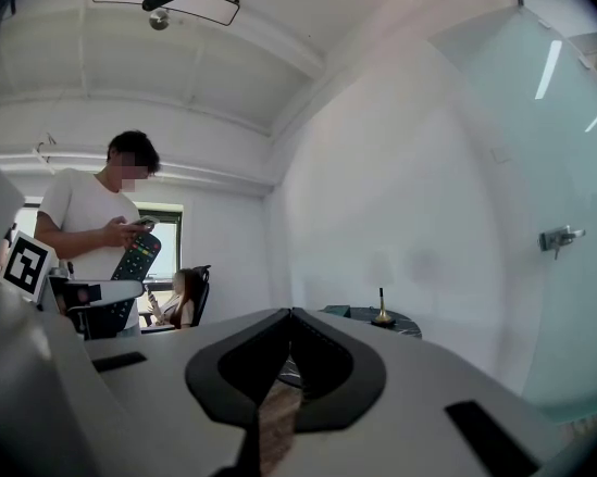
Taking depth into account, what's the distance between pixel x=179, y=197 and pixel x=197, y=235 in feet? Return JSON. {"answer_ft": 1.6}
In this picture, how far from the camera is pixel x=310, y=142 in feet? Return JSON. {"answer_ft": 4.8}
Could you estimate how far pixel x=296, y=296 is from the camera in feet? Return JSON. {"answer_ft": 5.4}
